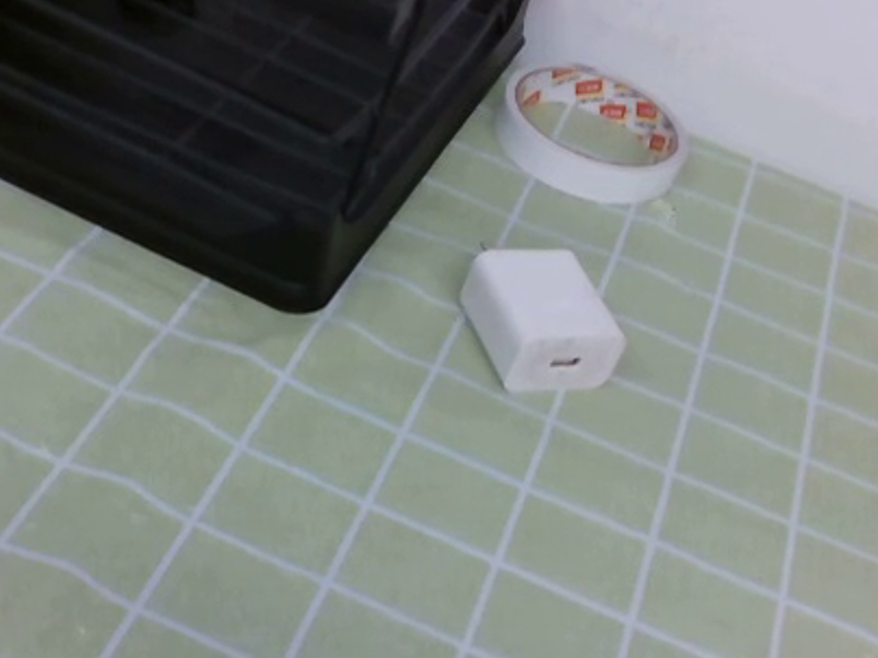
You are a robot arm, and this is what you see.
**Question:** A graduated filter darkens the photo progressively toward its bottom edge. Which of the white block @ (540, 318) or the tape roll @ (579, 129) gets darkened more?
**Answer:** the white block

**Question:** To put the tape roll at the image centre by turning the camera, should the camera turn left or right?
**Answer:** right

